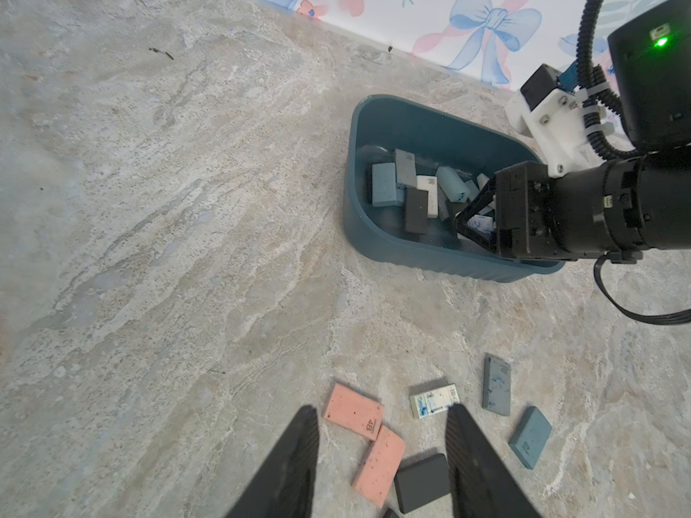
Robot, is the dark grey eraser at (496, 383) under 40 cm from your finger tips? Yes
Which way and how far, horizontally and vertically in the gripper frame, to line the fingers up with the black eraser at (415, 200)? 3.2 cm right, 4.2 cm down
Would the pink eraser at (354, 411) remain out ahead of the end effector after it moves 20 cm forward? No
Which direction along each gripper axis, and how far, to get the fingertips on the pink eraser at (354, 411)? 2.4 cm left, 14.4 cm down, 10.5 cm forward
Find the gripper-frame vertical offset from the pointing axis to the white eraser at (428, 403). 15.9 cm down
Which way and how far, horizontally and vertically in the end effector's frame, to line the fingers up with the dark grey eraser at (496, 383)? 10.6 cm right, 17.2 cm down
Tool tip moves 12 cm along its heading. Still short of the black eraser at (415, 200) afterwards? Yes
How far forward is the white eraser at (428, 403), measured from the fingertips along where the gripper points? Approx. 12.3 cm
